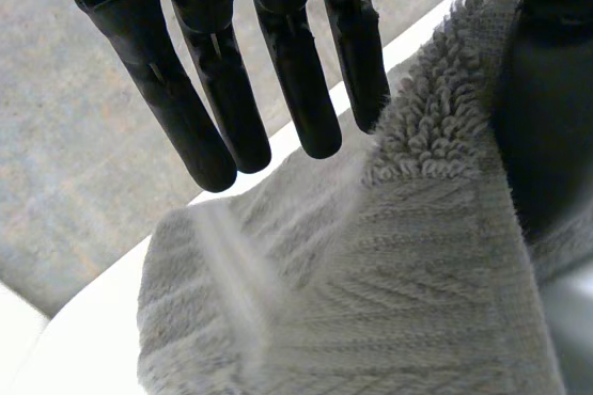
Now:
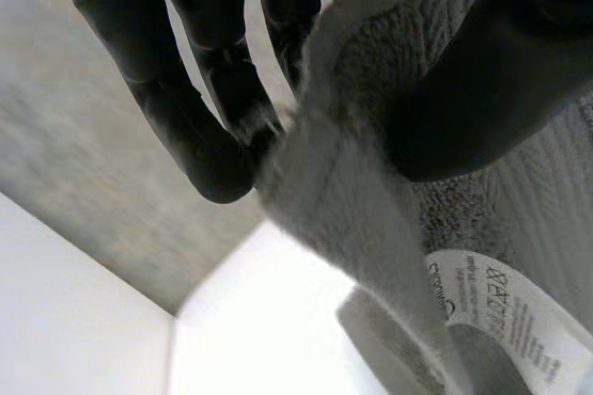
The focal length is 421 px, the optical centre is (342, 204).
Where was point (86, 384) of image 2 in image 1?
out of view
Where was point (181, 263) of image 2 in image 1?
[68, 255]
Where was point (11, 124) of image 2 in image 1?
out of view
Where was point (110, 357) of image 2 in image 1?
out of view
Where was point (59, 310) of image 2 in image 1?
out of view
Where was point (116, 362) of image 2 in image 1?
out of view
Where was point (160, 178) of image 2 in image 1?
[52, 150]
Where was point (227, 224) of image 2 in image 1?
[131, 215]
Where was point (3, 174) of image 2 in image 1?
out of view
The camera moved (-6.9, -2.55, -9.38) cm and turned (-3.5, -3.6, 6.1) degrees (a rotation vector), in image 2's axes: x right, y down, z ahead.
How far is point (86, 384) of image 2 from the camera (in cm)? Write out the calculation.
In image 1: out of view, so can't triangulate
Estimated depth ≈ 44.7 cm
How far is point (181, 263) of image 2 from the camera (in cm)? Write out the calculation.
In image 1: (68, 255)
Lens distortion: small
Without the rotation = (68, 255) rotated by (3.5, 3.6, -6.1) degrees = (111, 254)
Parallax in x = 111 − 181 = -70 px
Pixels from centre = 111 − 342 = -231 px
Depth = (focal length × move right − pixels from centre × move ahead) ÷ parallax = (421 × (-6.9) − (-231) × (-9.38)) ÷ (-70) = (-2904.9 − 2166.78) ÷ (-70) = -5071.68 ÷ (-70) = 72.5 cm
